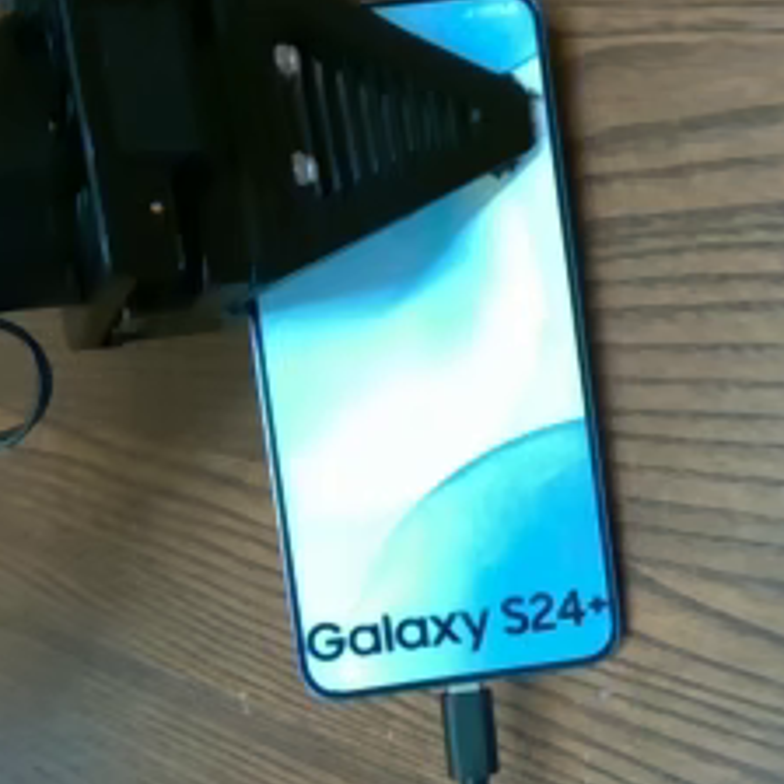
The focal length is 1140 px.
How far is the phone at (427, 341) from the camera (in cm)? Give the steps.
Real size ≈ 7.9 cm
Edges: (256, 363), (583, 322)
Apparent size = sqrt((583 - 256)^2 + (363 - 322)^2) = 330 px
Distance = focal length * real size / apparent size = 1140 * 7.9 / 330 = 27.3 cm
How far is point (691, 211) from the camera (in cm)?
25.7
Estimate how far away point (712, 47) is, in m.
0.25
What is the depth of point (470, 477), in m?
0.27
